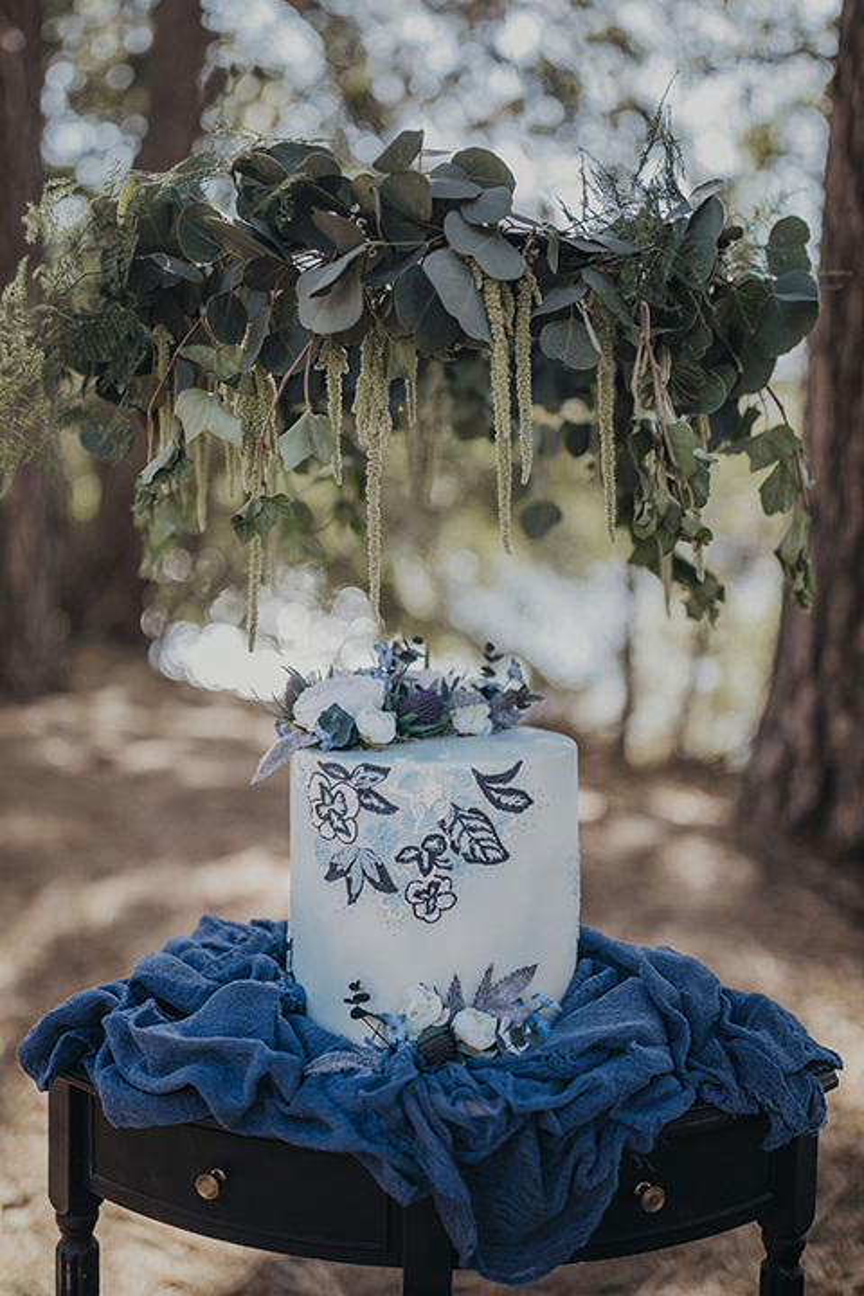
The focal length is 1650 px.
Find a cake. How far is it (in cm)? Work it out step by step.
Pixel: (429, 854)
Endpoints: (389, 648), (461, 1052)
Apparent size = √((461 − 389)² + (1052 − 648)²) = 410 px
Real size ≈ 28.7 cm
Distance = focal length × real size / apparent size = 1650 × 28.7 / 410 = 115.5 cm
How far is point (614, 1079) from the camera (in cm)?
107.8
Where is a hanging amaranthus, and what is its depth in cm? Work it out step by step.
Pixel: (373, 443)
Endpoints: (373, 328), (377, 616)
Apparent size = √((377 − 373)² + (616 − 328)²) = 288 px
Real size ≈ 20.1 cm
Distance = focal length × real size / apparent size = 1650 × 20.1 / 288 = 115.2 cm
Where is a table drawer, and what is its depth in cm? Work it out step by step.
Pixel: (243, 1187)
Endpoints: (92, 1151), (395, 1230)
Apparent size = √((395 − 92)² + (1230 − 1151)²) = 313 px
Real size ≈ 20.8 cm
Distance = focal length × real size / apparent size = 1650 × 20.8 / 313 = 109.6 cm
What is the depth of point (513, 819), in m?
1.15
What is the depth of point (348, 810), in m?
1.15
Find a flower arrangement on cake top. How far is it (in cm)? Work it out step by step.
Pixel: (393, 704)
Endpoints: (278, 719), (537, 693)
Apparent size = √((537 − 278)² + (719 − 693)²) = 260 px
Real size ≈ 19.6 cm
Distance = focal length × real size / apparent size = 1650 × 19.6 / 260 = 124.4 cm
